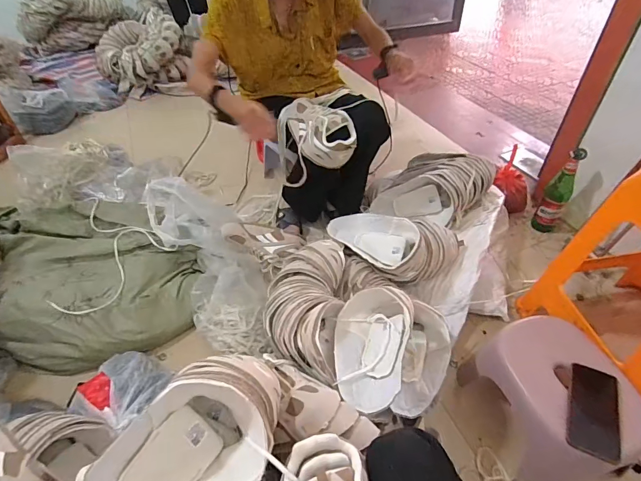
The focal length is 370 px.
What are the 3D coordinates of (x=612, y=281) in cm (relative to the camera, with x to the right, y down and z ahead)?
(87.5, 12.4, 111.1)

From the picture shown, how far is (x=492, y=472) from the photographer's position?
0.76m

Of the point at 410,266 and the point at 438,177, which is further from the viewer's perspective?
the point at 438,177

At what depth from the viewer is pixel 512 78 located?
235.3cm

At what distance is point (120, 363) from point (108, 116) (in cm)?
183.6

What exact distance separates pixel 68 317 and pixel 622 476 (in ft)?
4.33

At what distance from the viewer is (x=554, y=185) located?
1.18 m

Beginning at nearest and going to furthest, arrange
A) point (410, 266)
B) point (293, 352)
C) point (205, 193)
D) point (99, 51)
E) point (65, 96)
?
point (293, 352), point (410, 266), point (205, 193), point (65, 96), point (99, 51)

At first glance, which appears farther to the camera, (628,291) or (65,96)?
(65,96)

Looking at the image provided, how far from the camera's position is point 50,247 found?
1.13 metres

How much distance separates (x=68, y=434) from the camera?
2.440ft

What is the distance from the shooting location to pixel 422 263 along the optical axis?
3.124 ft

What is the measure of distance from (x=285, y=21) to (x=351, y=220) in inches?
24.27

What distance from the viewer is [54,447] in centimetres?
73.7

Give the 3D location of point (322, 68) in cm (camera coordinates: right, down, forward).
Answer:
(0.8, -55.6, 119.8)

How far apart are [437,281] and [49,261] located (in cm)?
111.6

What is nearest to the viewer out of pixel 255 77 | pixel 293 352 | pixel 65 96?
pixel 293 352

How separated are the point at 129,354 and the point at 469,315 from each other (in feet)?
3.01

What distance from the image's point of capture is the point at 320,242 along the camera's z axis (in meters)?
0.98

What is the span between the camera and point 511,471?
30.07 inches

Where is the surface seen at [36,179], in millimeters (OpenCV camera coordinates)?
(-968, -208, 1268)

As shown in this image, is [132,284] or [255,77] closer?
[132,284]

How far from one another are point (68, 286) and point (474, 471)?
1102 millimetres
